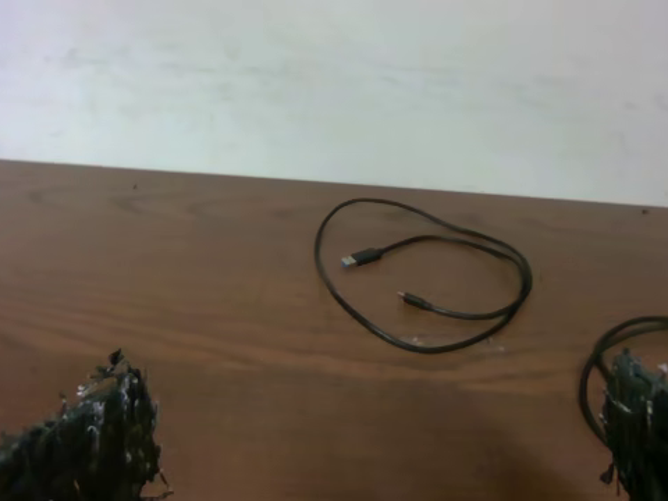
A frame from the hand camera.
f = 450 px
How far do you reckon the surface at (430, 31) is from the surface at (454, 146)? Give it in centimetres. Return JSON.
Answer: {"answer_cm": 14.3}
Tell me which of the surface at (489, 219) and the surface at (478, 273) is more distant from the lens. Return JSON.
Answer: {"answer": "surface at (489, 219)"}
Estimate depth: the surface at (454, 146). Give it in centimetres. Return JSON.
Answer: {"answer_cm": 58.1}
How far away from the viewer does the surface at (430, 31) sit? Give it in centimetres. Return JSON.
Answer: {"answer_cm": 51.5}
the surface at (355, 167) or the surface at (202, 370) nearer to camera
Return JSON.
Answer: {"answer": "surface at (202, 370)"}
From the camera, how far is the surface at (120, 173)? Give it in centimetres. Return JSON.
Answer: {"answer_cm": 63.8}
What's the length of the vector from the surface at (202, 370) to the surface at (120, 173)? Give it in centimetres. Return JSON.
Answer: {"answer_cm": 41.0}
